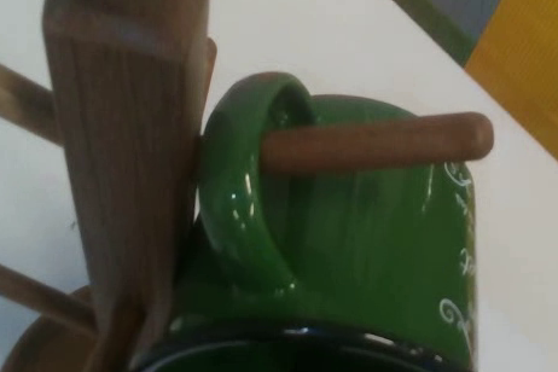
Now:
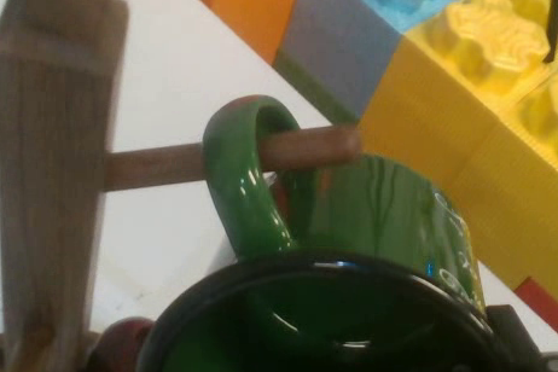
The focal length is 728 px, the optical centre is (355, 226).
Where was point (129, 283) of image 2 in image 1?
hidden
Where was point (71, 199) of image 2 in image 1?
[148, 192]
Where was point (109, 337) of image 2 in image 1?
hidden
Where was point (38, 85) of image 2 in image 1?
[97, 71]
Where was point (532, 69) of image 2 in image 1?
out of view
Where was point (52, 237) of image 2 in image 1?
[132, 228]
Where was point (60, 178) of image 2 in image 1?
[134, 170]
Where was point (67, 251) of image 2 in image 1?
[148, 242]
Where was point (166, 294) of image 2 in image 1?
hidden
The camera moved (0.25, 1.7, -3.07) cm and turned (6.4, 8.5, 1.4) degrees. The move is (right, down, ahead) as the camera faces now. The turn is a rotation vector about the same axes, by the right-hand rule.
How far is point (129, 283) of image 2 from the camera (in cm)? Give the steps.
Same point in image 1: hidden, so can't triangulate
Estimated depth ≈ 45.1 cm
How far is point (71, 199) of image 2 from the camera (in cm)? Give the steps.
Same point in image 1: (148, 192)
Lens distortion: small
Corrected for the turn = (148, 192) rotated by (-6.4, -8.5, -1.4) degrees = (25, 281)
Shift in y = 281 − 199 = 82 px
Pixels from centre = 281 − 226 = 55 px
Depth = (focal length × move down − pixels from centre × move ahead) ÷ shift = (728 × 1.7 − 55 × (-3.07)) ÷ 82 = (1237.6 − (-168.85)) ÷ 82 = 1406.45 ÷ 82 = 17.2 cm
